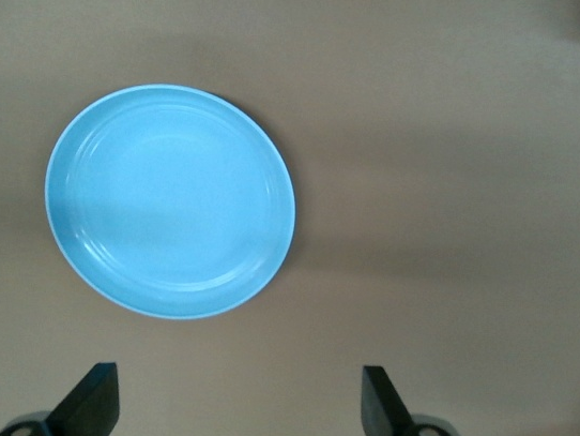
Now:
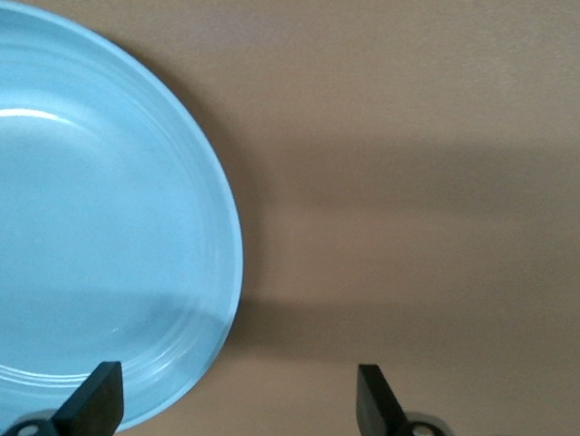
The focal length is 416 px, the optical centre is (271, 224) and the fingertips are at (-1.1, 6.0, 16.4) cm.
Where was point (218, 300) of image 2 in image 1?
[280, 234]
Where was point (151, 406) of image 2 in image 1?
[245, 294]
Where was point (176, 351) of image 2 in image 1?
[257, 263]
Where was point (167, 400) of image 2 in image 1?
[256, 288]
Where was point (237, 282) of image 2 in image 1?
[292, 222]
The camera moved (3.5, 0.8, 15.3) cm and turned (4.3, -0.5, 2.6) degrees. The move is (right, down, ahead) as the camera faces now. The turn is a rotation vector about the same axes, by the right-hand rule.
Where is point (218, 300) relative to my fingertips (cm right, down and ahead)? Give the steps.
Same point in image 1: (280, 234)
Lens distortion: small
Corrected for the turn = (280, 234) rotated by (-4.3, 0.5, -2.6) degrees = (285, 265)
Parallax in x = 285 - 218 = 67 px
Pixels from centre = 285 - 271 = 14 px
Depth = (focal length * move right - pixels from centre * move ahead) / parallax = (416 * 3.5 - 14 * 15.3) / 67 = (1456 - 214.2) / 67 = 1241.8 / 67 = 18.5 cm
Right of the camera = (x - centre x) * depth / focal length = (218 - 271) * 18.5 / 416 = -2.4 cm
Down from the camera = (y - centre y) * depth / focal length = (300 - 224) * 18.5 / 416 = 3.4 cm
Offset = (right, down, depth) - fingertips = (-2.4, 3.4, 18.5) - (-1.1, 6.0, 16.4) = (-1.3, -2.6, 2.1) cm
Would the fingertips close on that exact spot? no
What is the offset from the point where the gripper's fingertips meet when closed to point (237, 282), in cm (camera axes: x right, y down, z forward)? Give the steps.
Same point in image 1: (292, 222)
Lens distortion: small
Corrected for the turn = (292, 222) rotated by (-4.3, 0.5, -2.6) degrees = (296, 252)
Parallax in x = 296 - 237 = 59 px
Pixels from centre = 296 - 271 = 25 px
Depth = (focal length * move right - pixels from centre * move ahead) / parallax = (416 * 3.5 - 25 * 15.3) / 59 = (1456 - 382.5) / 59 = 1073.5 / 59 = 18.2 cm
Right of the camera = (x - centre x) * depth / focal length = (237 - 271) * 18.2 / 416 = -1.5 cm
Down from the camera = (y - centre y) * depth / focal length = (282 - 224) * 18.2 / 416 = 2.5 cm
Offset = (right, down, depth) - fingertips = (-1.5, 2.5, 18.2) - (-1.1, 6.0, 16.4) = (-0.4, -3.5, 1.8) cm
Would the fingertips close on that exact spot? no
